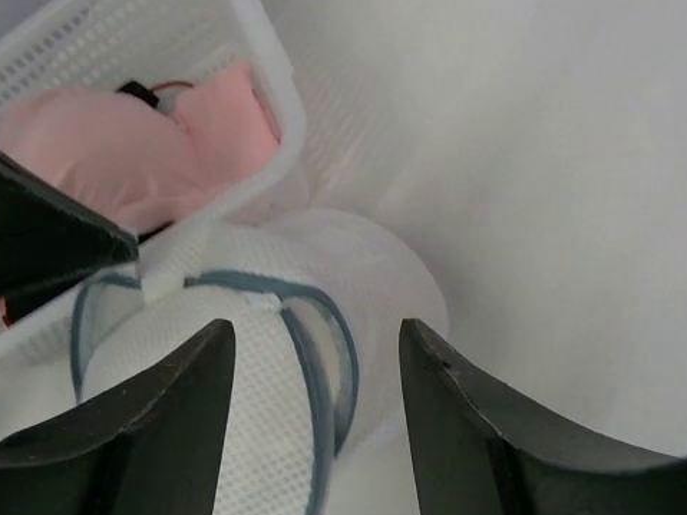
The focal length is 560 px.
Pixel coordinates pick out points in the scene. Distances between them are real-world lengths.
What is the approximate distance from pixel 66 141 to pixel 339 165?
19.2 cm

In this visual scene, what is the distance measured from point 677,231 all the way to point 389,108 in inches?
8.21

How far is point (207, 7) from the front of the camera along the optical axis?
1.522 feet

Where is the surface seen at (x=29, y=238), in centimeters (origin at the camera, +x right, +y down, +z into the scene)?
(-14.2, -0.8, 24.8)

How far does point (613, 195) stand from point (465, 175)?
0.09 metres

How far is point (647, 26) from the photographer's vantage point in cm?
36.9

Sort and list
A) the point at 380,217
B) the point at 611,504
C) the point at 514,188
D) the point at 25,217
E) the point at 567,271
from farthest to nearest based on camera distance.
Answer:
the point at 380,217 > the point at 514,188 > the point at 567,271 > the point at 25,217 > the point at 611,504

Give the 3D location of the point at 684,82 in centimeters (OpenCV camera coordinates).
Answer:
(21.1, -10.8, 34.9)

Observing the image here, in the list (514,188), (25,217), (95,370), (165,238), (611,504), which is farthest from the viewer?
(514,188)

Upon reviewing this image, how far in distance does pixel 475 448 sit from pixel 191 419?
5.0 cm

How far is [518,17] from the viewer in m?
0.41

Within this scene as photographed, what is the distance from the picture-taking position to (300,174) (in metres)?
0.38

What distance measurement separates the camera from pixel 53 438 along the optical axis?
72 millimetres

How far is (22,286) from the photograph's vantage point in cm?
25.3

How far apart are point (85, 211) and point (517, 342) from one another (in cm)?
24.7

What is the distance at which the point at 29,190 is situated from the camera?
0.24 m

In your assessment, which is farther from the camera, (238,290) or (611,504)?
(238,290)

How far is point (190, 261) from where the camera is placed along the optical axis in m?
0.29

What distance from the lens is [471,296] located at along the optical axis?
1.161 feet

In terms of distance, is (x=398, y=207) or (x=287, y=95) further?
(x=398, y=207)

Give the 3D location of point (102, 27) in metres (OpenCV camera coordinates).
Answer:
(-0.200, -0.190, 0.456)

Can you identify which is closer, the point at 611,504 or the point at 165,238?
the point at 611,504

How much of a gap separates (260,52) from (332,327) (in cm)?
19.1
